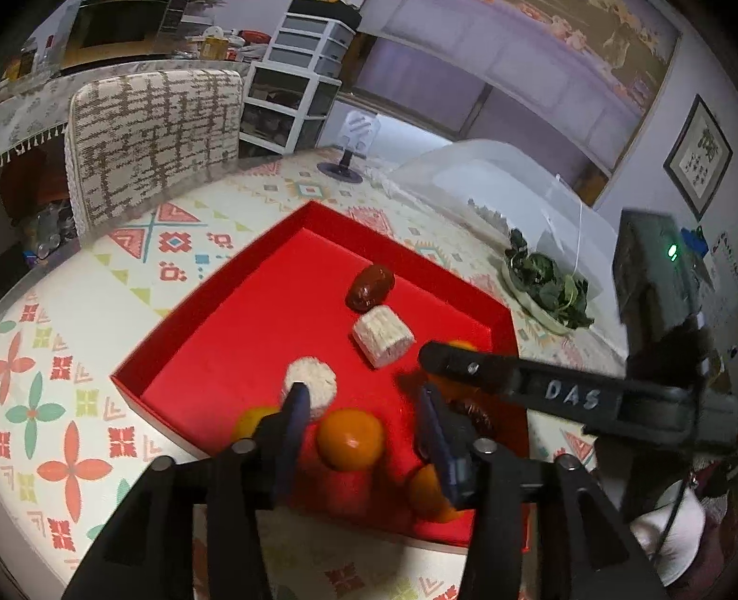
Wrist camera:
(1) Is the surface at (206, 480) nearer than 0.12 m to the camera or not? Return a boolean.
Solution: true
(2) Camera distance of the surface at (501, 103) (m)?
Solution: ~1.159 m
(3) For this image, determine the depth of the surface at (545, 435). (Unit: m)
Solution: ~0.220 m
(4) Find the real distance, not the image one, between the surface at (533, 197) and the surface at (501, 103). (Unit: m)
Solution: ~1.097 m
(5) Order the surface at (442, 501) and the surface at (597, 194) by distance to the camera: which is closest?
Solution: the surface at (442, 501)
